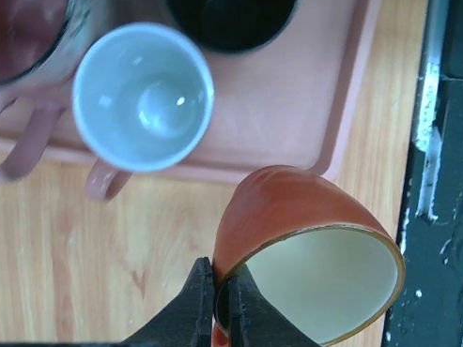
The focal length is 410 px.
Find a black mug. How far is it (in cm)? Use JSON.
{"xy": [231, 20], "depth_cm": 26.5}
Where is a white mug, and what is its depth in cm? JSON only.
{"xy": [143, 85], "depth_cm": 26.5}
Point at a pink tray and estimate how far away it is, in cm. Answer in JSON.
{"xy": [289, 84], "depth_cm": 28.1}
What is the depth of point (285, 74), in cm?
27.9
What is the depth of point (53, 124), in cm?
24.3
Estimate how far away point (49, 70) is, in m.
0.17
